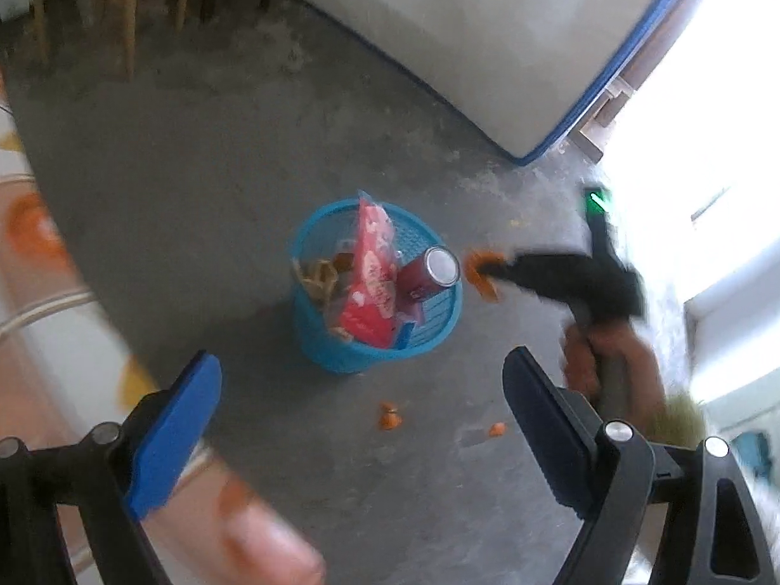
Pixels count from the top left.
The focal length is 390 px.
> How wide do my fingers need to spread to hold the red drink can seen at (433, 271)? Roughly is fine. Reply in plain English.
Somewhere near 59 mm.
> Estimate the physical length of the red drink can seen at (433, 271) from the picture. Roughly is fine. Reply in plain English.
98 mm or so.
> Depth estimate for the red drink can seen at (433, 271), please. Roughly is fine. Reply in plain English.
It's 535 mm away.
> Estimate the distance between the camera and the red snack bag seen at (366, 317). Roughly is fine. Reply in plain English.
479 mm, roughly.
